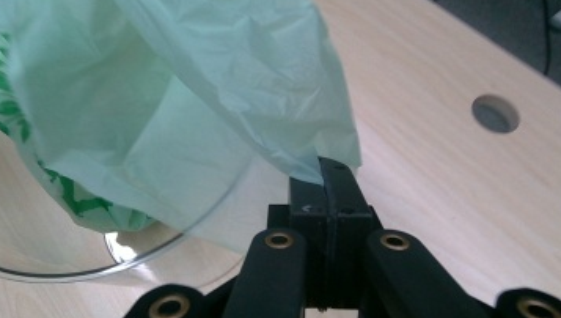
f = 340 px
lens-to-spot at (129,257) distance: 28.7 cm
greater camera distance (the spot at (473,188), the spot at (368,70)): the spot at (368,70)
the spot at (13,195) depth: 31.0 cm
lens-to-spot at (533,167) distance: 32.9 cm
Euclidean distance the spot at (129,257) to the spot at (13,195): 12.9 cm
